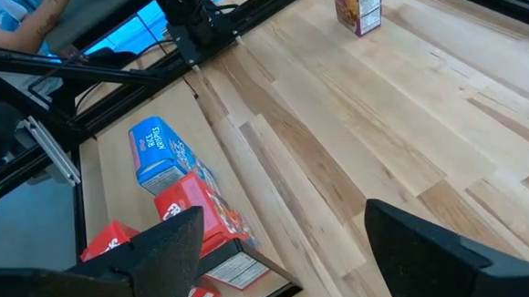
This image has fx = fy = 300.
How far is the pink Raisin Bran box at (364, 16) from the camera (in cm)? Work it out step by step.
Physical size ≈ 7.6 cm
Edge pixels: (337, 16), (380, 16)
Size in pixels = 380 - 337 = 43 px
Distance = focal length · physical size / size in pixels = 300 · 7.6 / 43 = 53.0 cm
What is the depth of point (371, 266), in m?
0.321
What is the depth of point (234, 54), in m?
0.606
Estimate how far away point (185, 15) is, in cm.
55.5
